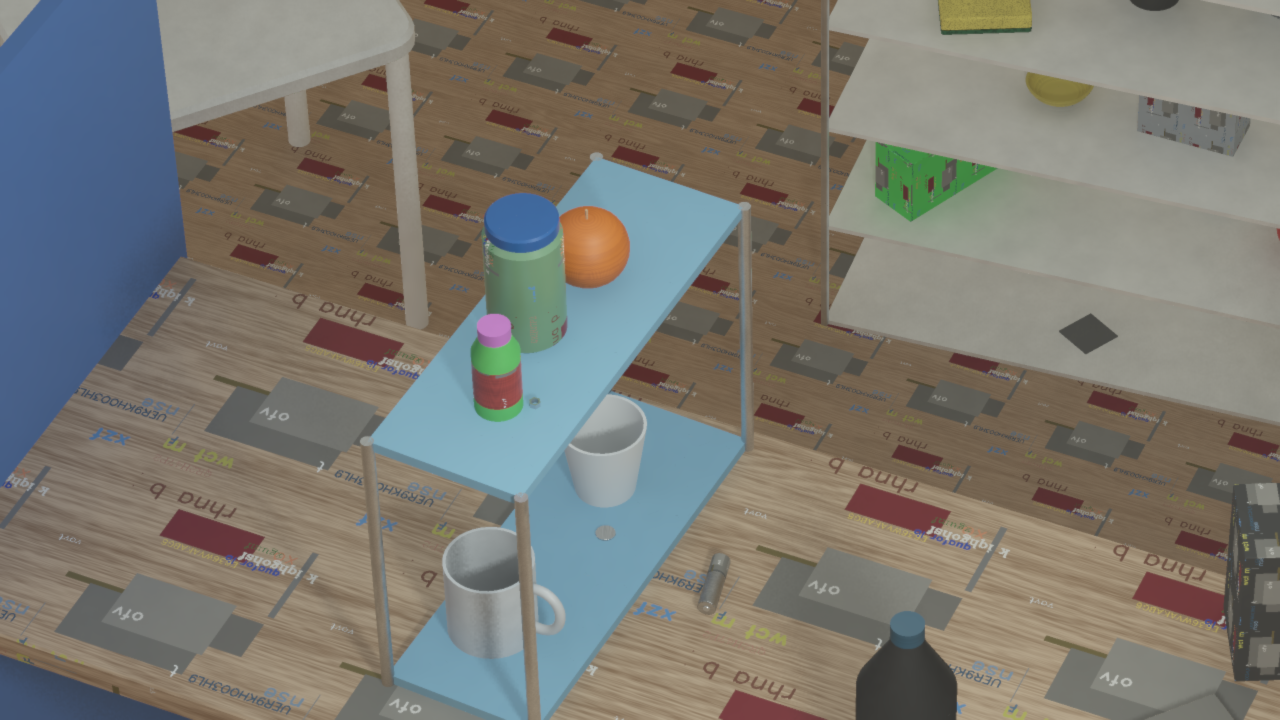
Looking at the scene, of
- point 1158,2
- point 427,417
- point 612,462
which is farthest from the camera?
point 1158,2

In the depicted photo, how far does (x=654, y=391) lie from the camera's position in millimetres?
5930

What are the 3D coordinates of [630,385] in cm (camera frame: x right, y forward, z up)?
(-1.1, 593.9, -3.1)

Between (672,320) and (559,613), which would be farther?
(672,320)

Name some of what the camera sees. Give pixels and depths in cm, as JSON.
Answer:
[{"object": "mug", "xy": [490, 594], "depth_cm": 453.9}, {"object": "cup", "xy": [608, 453], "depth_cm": 467.5}]

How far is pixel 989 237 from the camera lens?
5875 mm

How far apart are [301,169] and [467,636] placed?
1.75 meters

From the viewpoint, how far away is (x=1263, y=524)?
4485 mm

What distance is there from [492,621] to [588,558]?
0.533 feet

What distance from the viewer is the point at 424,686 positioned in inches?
180.14

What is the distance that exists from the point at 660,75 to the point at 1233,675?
6.464 ft

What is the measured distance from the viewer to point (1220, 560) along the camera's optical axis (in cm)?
570.2

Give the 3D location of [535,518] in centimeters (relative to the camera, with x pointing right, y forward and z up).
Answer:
(-10.0, 473.0, -15.2)

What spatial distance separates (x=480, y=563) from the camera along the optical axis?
4.63m

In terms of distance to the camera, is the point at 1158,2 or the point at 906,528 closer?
the point at 906,528

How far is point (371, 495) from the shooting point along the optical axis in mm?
4416

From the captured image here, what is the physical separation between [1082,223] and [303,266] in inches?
38.28

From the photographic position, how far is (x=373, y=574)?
14.730 ft
